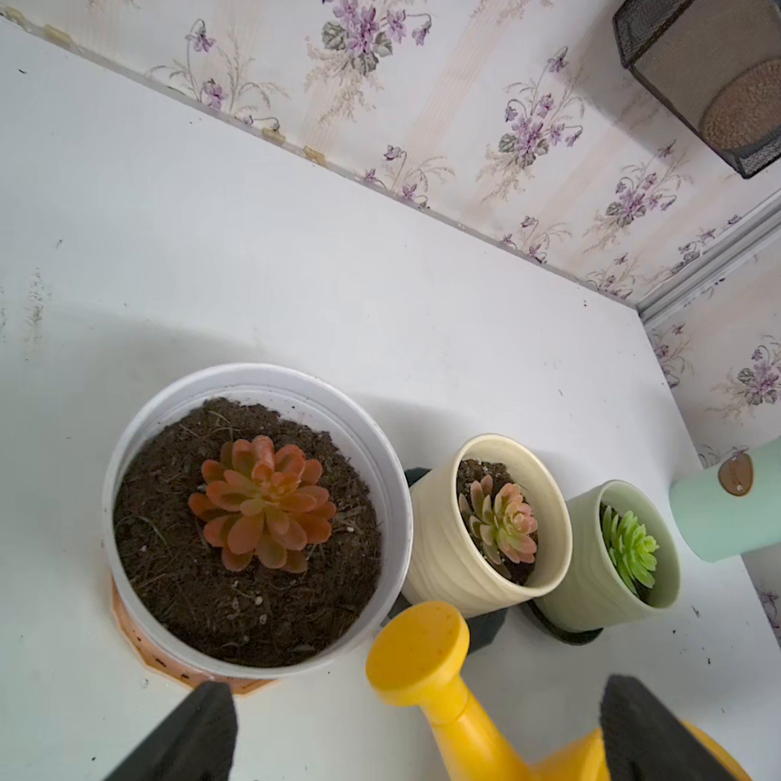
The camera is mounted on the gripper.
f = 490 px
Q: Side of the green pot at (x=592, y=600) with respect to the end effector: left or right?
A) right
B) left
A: A)
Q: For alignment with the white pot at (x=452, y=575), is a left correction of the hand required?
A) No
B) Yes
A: A)
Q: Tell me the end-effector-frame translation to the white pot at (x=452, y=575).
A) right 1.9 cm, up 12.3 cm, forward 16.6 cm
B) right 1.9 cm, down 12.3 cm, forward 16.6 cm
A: B)
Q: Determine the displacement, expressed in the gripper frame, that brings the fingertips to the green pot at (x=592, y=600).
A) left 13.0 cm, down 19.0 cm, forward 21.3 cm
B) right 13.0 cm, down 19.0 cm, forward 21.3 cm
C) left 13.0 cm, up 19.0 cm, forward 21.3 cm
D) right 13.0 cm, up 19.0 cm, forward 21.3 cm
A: B)
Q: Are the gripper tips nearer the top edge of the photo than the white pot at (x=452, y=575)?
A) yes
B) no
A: B)
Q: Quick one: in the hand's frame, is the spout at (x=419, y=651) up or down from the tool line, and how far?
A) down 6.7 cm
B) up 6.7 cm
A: A)
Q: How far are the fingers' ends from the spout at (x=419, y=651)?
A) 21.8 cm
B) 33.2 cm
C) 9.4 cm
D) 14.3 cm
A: C)
